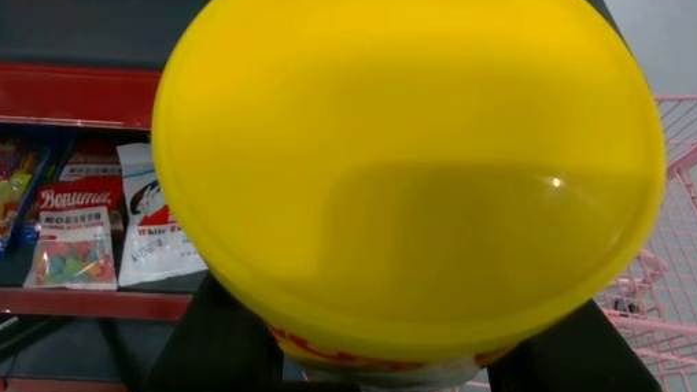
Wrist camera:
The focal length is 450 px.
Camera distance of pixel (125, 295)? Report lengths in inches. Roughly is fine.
25
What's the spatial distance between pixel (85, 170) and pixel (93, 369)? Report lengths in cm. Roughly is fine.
49
